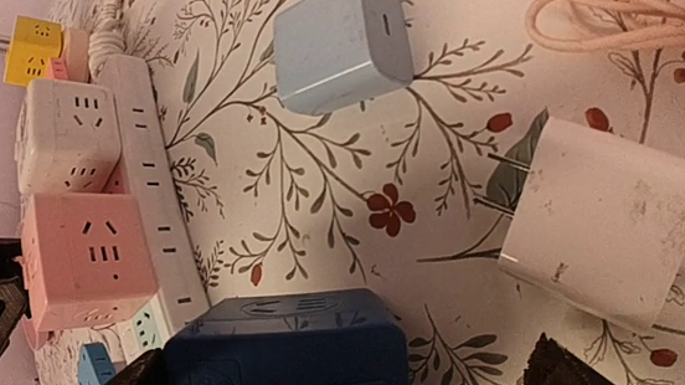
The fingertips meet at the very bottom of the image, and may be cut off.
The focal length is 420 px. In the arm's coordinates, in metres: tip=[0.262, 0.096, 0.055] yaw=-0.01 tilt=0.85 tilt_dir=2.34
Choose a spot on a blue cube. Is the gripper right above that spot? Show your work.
Blue cube: at (288, 380)
Going straight down, the gripper lands at: (351, 375)
Gap right in the picture ≈ -0.004 m
Gap up in the picture ≈ 0.004 m
Picture right, in the arm's axes = (cos(yaw), sin(yaw)) = (cos(-0.01), sin(-0.01)) = (1.000, -0.010)
Picture up, in the arm's axes = (-sin(yaw), cos(yaw)) = (0.010, 1.000)
Move = gap right · picture right + gap up · picture up = -0.004 · (1.000, -0.010) + 0.004 · (0.010, 1.000) = (-0.004, 0.004) m
Goal = tip + move = (0.262, 0.096) + (-0.004, 0.004) = (0.258, 0.100) m
Distance to move = √((-0.004)² + 0.004²) = 0.006 m
Lined up (within 0.02 m)? 0.006 < 0.02, so yes
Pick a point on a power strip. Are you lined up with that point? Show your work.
Power strip: at (150, 174)
Going straight down, the gripper lands at: (351, 375)
Gap right in the picture ≈ -0.171 m
Gap up in the picture ≈ 0.062 m
Picture right, in the arm's axes = (cos(yaw), sin(yaw)) = (cos(-0.01), sin(-0.01)) = (1.000, -0.010)
Picture up, in the arm's axes = (-sin(yaw), cos(yaw)) = (0.010, 1.000)
Move = gap right · picture right + gap up · picture up = -0.171 · (1.000, -0.010) + 0.062 · (0.010, 1.000) = (-0.170, 0.064) m
Goal = tip + move = (0.262, 0.096) + (-0.170, 0.064) = (0.092, 0.160) m
Distance to move = √((-0.170)² + 0.064²) = 0.182 m
Lined up (within 0.02 m)? 0.182 ≥ 0.02, so no
